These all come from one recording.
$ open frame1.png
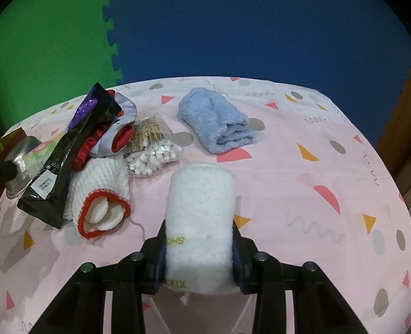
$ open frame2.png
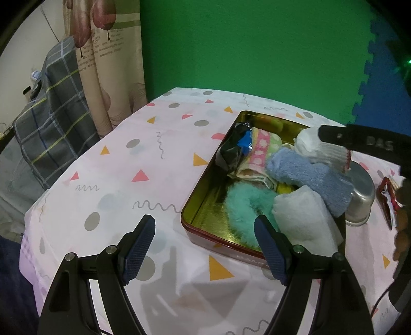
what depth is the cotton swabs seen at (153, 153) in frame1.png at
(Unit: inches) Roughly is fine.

approx. 6 inches

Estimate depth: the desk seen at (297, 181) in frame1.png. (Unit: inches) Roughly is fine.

approx. 6 inches

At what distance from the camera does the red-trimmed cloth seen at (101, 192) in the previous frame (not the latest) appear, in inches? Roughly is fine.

approx. 4 inches

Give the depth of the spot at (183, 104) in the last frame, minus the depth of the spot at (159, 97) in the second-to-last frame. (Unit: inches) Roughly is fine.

5 inches

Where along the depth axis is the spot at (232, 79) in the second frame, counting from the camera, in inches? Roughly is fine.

approx. 17 inches

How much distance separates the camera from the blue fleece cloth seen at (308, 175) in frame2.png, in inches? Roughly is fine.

approx. 5 inches

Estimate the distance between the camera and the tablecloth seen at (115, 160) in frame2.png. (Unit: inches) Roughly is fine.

approx. 11 inches

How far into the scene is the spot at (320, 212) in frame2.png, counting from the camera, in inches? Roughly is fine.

approx. 5 inches

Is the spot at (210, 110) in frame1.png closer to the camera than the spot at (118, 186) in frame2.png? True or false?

true

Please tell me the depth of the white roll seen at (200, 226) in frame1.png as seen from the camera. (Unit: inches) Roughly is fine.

approx. 3 inches

